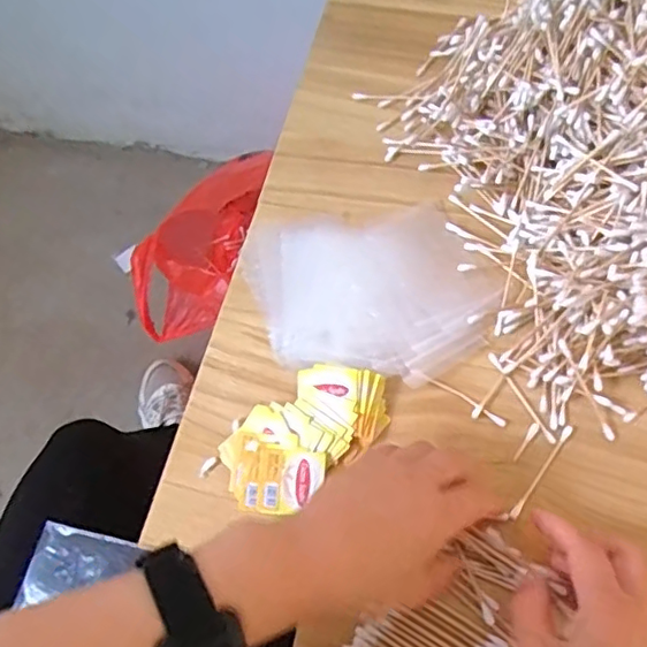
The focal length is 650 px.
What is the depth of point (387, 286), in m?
0.46
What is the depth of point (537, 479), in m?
0.41
